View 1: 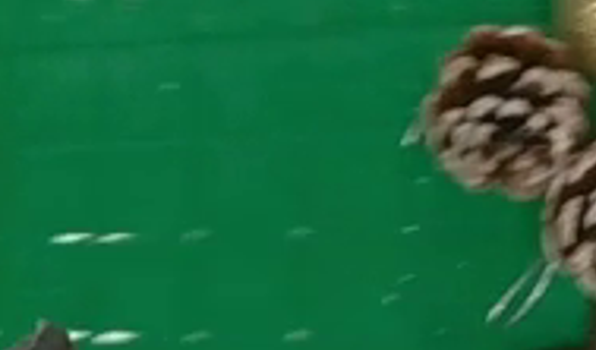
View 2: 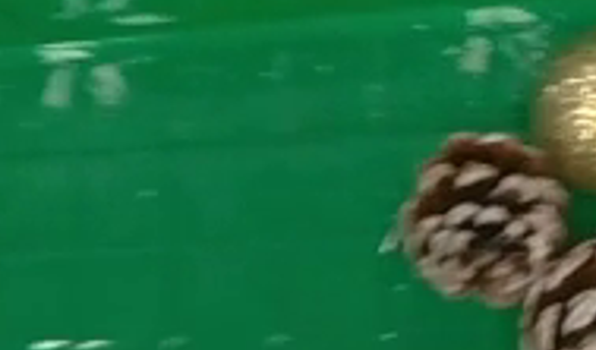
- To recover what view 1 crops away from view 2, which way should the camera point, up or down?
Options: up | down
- up
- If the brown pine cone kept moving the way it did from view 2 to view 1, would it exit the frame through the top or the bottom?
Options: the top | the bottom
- the top
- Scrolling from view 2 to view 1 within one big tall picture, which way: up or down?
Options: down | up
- down
